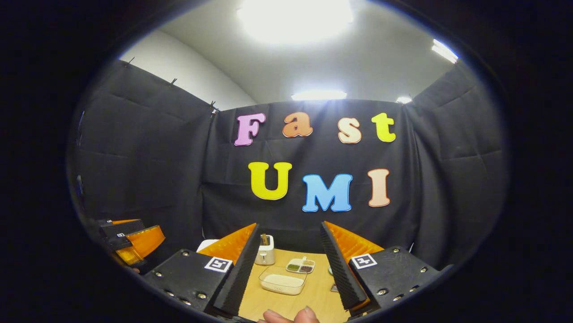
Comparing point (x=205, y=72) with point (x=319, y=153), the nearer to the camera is point (x=319, y=153).
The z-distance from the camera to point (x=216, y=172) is 1092 millimeters.
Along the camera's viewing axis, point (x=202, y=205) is 1035 millimeters out.
